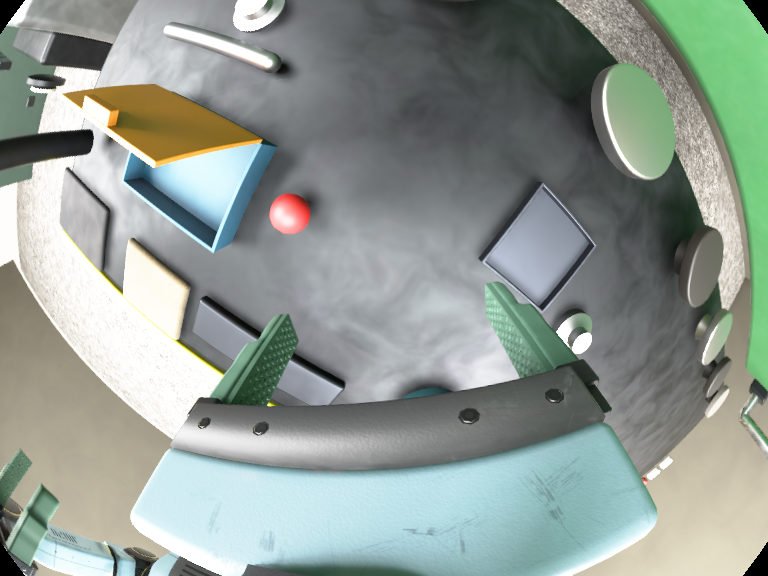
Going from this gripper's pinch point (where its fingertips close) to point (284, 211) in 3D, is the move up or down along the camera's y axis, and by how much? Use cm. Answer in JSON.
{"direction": "up", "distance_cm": 7.6}

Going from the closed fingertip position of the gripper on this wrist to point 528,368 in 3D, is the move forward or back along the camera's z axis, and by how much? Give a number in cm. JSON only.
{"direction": "back", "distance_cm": 6.2}

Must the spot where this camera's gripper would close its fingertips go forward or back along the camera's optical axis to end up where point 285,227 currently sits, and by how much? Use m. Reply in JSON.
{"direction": "forward", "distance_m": 0.063}

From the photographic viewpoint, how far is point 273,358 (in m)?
0.127

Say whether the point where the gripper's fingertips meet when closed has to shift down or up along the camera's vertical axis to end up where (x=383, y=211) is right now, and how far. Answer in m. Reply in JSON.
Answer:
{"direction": "up", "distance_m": 0.082}

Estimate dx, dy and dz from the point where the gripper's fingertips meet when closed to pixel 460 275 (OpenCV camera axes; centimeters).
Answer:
(7.2, -2.7, 10.8)

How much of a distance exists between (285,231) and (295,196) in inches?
1.21

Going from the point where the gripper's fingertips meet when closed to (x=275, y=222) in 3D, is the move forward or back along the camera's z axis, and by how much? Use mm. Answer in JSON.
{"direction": "forward", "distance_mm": 61}

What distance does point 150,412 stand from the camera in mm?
1753

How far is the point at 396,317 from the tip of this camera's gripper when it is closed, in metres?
0.130

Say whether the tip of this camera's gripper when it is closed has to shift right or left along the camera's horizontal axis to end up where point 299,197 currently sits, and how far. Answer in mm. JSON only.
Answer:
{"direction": "left", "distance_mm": 72}

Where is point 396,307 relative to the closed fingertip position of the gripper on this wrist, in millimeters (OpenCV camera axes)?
(11, 5, 124)

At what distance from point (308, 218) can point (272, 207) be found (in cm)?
3.3

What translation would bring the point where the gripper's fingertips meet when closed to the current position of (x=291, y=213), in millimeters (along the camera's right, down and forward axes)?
(-76, -75, 57)

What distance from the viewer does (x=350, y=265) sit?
0.260 metres

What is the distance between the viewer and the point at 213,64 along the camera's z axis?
177mm

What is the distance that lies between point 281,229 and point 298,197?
0.030 meters

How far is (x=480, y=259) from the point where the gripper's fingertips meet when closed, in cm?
13.5

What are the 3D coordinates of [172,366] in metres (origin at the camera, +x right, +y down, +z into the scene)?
(-1.438, 0.534, 1.451)

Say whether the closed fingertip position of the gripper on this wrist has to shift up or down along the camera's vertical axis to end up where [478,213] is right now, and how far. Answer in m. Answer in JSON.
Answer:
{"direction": "up", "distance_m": 0.082}
